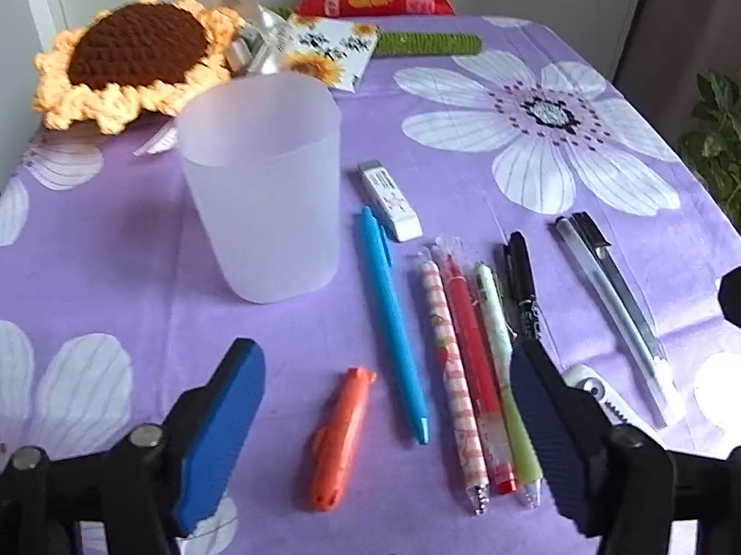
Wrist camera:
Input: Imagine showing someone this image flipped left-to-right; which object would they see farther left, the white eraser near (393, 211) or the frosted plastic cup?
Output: the white eraser
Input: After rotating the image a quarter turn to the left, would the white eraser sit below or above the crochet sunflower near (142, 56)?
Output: above
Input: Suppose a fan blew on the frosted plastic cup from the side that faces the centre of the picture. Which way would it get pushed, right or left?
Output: left
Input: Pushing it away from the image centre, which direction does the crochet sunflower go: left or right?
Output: left
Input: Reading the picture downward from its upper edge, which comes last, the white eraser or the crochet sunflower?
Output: the white eraser
